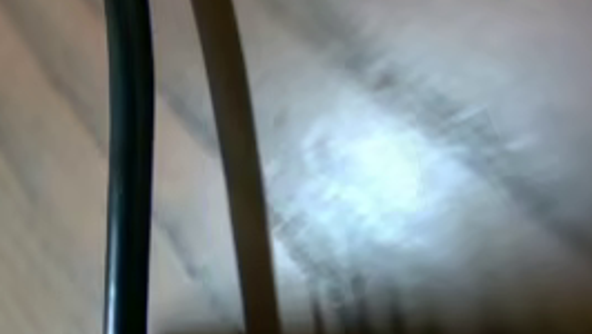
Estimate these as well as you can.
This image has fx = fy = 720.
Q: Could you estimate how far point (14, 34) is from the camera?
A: Approximately 3.7 inches.
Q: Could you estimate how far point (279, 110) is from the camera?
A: Approximately 2.8 inches.
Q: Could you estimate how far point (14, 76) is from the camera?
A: Approximately 3.8 inches.
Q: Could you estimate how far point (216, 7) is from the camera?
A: Approximately 2.8 inches.
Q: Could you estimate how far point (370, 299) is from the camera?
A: Approximately 2.8 inches.
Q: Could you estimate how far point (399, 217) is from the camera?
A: Approximately 2.6 inches.
